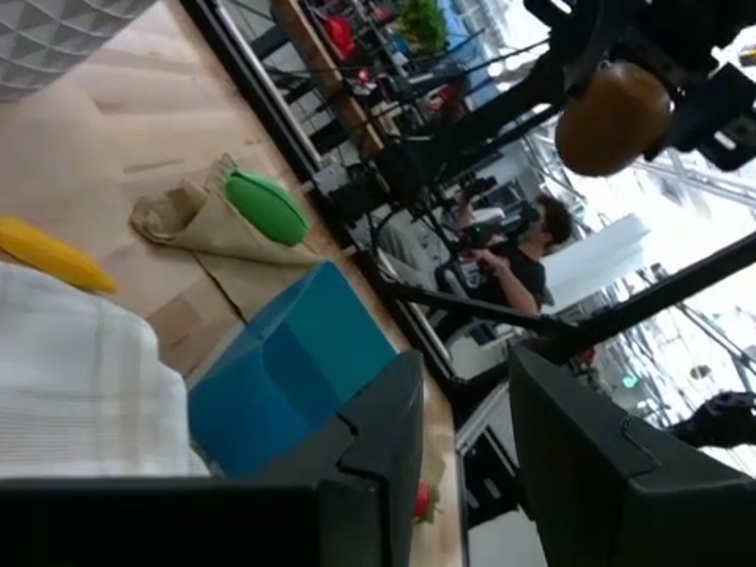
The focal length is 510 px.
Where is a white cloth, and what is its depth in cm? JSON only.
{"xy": [55, 400], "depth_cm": 20.3}
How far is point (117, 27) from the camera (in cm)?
27.8
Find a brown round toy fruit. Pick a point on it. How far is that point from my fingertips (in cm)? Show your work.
Where the fingertips would meet: at (475, 377), depth: about 11.0 cm
Brown round toy fruit: at (611, 123), depth: about 29.3 cm
Forward = object depth - fingertip depth = 29.3 - 11.0 = 18.3 cm
Right of the fingertips: about 9.6 cm
Down from the fingertips: about -11.4 cm
Total distance = sqrt(forward^2 + right^2 + down^2) = sqrt(18.3^2 + 9.6^2 + (-11.4)^2) = 23.6 cm
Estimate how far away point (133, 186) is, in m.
0.359
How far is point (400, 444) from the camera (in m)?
0.069
